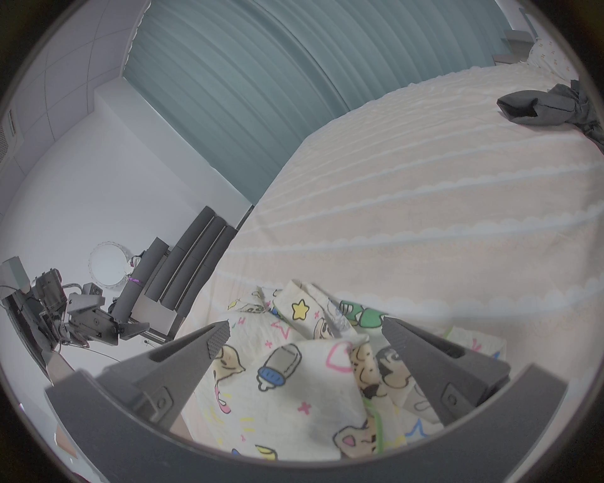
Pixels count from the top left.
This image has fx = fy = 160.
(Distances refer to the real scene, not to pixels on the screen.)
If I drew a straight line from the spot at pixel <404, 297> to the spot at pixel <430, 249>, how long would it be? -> 5.6 centimeters
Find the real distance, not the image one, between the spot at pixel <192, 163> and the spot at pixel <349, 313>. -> 225.1 centimeters
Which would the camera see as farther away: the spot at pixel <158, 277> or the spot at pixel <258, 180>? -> the spot at pixel <258, 180>
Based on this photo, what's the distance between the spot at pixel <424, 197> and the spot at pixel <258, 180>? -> 199.6 centimeters
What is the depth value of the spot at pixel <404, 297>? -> 12.6 centimeters
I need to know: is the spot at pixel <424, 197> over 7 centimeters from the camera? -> yes
